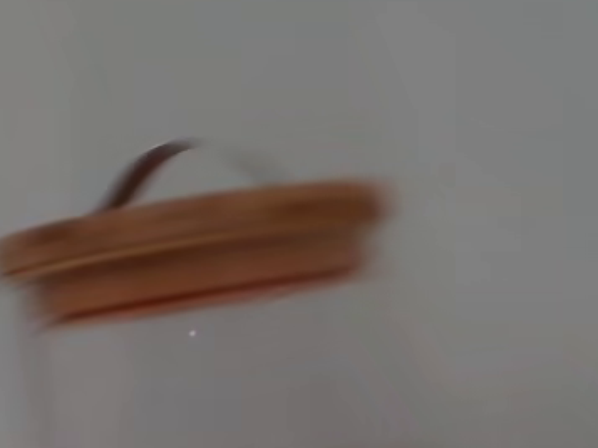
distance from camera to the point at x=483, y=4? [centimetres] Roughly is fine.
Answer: 40 centimetres.
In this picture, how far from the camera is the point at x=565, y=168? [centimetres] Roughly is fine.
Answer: 39 centimetres.
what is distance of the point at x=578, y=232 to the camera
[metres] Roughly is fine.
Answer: 0.39 metres.
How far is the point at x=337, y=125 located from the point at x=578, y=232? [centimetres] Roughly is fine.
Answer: 10 centimetres.
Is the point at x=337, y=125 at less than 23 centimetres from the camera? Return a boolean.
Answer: False
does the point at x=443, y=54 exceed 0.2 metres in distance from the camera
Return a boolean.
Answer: True
